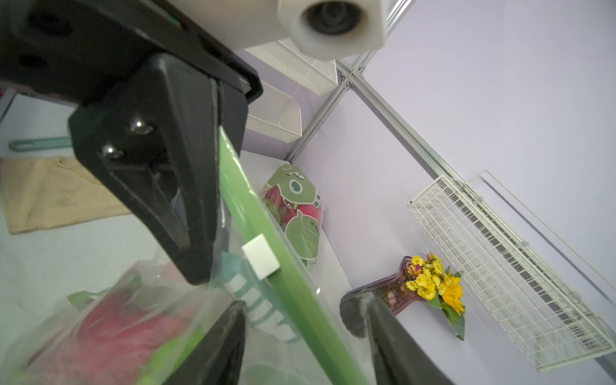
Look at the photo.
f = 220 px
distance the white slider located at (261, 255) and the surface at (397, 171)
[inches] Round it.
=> 24 in.
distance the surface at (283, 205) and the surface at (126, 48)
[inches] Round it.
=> 20 in.
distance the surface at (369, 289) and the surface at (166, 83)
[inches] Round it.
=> 22 in.
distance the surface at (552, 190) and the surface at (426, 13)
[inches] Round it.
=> 20 in.
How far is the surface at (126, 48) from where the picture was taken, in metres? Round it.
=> 0.07 m.
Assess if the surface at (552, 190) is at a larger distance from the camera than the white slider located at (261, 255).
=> Yep.
